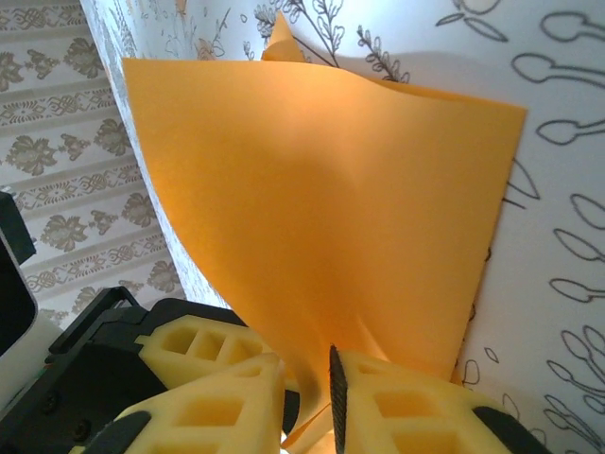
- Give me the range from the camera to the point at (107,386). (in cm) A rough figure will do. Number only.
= 13
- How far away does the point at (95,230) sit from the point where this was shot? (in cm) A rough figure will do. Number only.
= 68
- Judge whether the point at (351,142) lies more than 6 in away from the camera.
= no
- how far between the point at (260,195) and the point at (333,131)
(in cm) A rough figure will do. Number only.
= 2
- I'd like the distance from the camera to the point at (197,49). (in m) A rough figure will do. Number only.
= 0.16
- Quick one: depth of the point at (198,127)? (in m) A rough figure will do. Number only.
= 0.08
